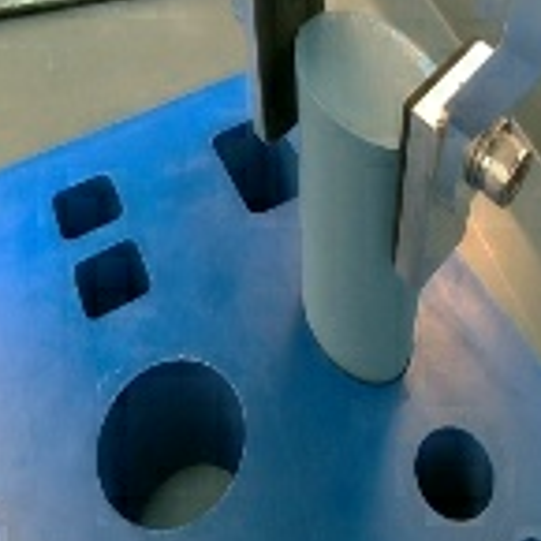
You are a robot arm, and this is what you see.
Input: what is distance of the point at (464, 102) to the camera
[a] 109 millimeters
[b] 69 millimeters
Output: [a] 109 millimeters
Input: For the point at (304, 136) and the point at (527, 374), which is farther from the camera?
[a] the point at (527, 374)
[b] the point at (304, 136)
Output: [a] the point at (527, 374)
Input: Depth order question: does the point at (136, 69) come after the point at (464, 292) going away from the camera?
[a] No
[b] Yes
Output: [b] Yes
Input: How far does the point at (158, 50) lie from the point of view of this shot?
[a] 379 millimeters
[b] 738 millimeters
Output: [a] 379 millimeters
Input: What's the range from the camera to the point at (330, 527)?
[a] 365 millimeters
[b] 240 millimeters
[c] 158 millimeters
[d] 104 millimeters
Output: [c] 158 millimeters
